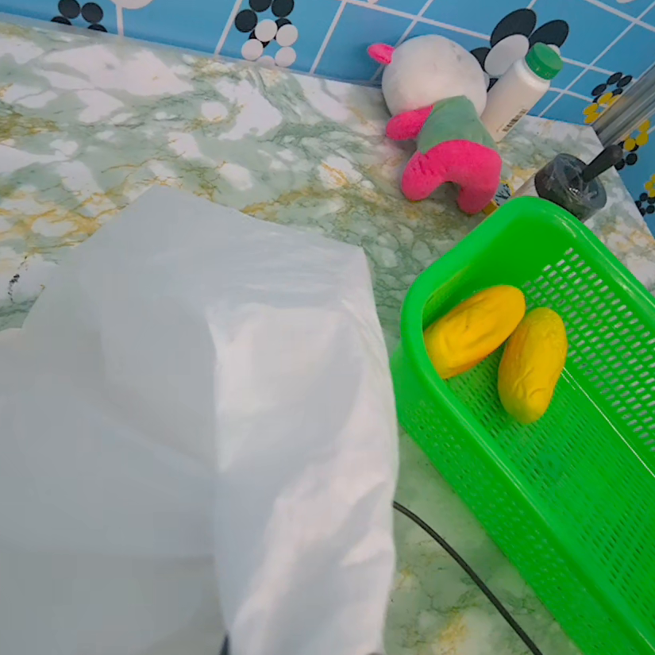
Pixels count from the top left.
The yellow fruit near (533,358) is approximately 1.9 in in width.
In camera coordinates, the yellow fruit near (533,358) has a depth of 17.8 in.
